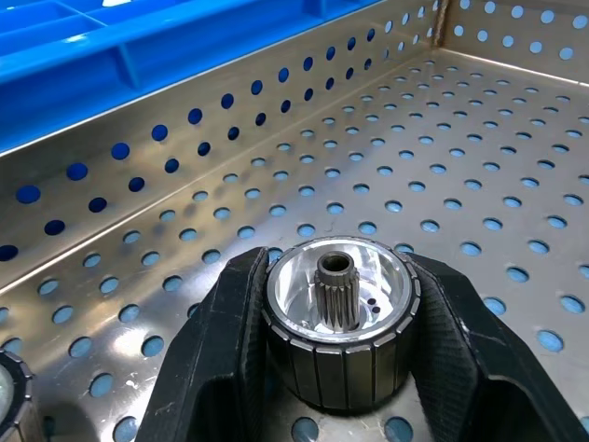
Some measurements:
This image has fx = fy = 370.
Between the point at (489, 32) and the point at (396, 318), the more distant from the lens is the point at (489, 32).
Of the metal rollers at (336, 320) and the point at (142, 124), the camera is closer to the metal rollers at (336, 320).
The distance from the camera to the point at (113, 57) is twelve centimetres.
